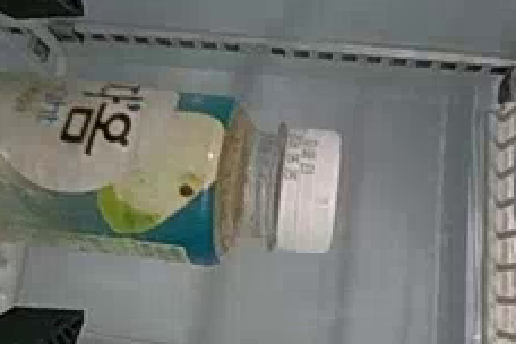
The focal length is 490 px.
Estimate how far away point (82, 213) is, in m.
0.14
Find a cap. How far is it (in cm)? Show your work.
Position in the image: (313, 145)
Edge pixels: (303, 253), (314, 129)
Apparent size = sqrt((314 - 303)^2 + (253 - 129)^2) = 124 px
Physical size: about 3.7 cm
Depth = focal length * physical size / apparent size = 490 * 3.7 / 124 = 14.6 cm
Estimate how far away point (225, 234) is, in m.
0.15
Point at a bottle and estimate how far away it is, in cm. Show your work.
Position in the image: (127, 168)
Edge pixels: (82, 247), (103, 83)
Apparent size = sqrt((103 - 82)^2 + (247 - 83)^2) = 165 px
Physical size: about 5.0 cm
Depth = focal length * physical size / apparent size = 490 * 5.0 / 165 = 14.8 cm
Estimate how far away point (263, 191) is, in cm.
14.6
